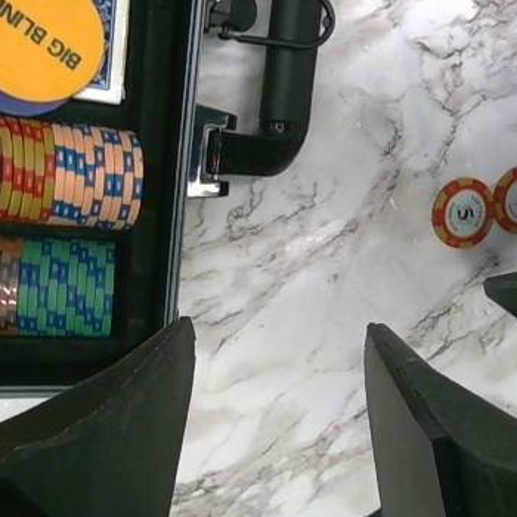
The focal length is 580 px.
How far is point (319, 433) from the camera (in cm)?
32.6
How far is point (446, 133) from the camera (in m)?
0.312
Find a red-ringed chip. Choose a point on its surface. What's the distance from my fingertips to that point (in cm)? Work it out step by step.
Where the fingertips would meet: pixel (278, 338), depth ≈ 14.9 cm
Red-ringed chip: pixel (463, 213), depth ≈ 32.2 cm
Ahead = object depth - fingertip depth = 32.2 - 14.9 = 17.3 cm
Right of the fingertips ≈ 9.5 cm
Down from the fingertips ≈ -4.8 cm
Total distance = √(ahead² + right² + down²) = √(17.3² + 9.5² + (-4.8)²) = 20.3 cm
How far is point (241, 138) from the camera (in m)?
0.239
